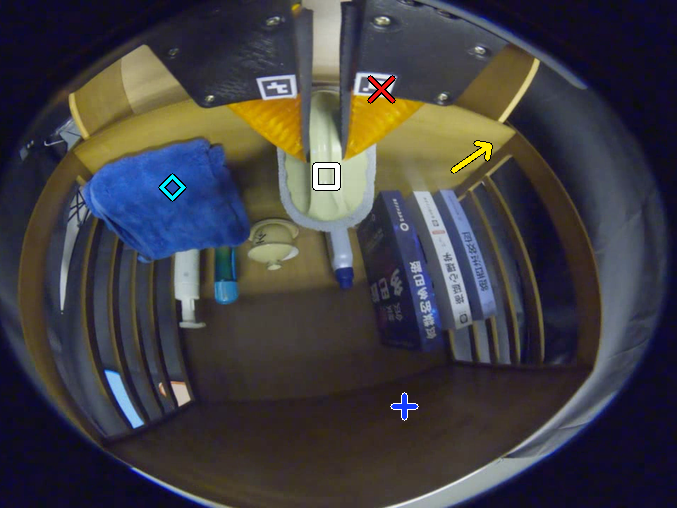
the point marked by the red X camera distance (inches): 2.4
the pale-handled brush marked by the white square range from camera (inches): 5.3
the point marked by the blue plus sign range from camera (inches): 10.6
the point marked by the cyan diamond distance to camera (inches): 6.6
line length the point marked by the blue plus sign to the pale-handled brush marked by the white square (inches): 14.6
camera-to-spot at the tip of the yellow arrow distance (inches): 9.5
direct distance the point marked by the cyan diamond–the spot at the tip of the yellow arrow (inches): 15.6
